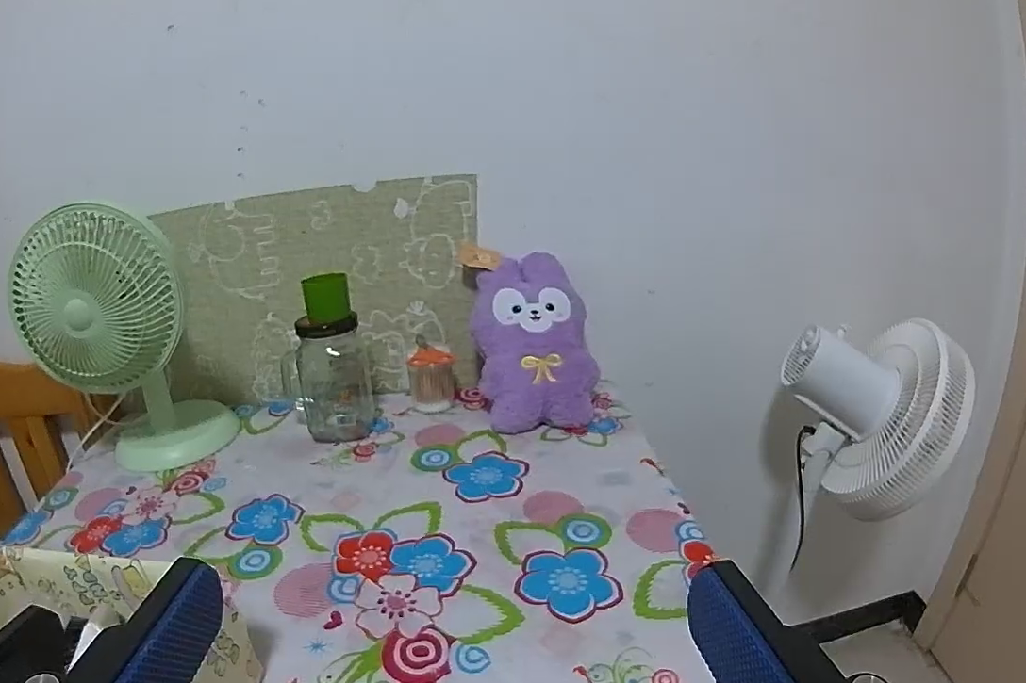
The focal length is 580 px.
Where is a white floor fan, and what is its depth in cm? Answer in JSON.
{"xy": [884, 416], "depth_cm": 59.9}
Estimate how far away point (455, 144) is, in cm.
66.9
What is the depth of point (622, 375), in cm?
79.3
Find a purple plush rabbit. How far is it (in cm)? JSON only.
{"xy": [537, 346], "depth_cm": 64.4}
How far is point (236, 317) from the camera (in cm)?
75.0
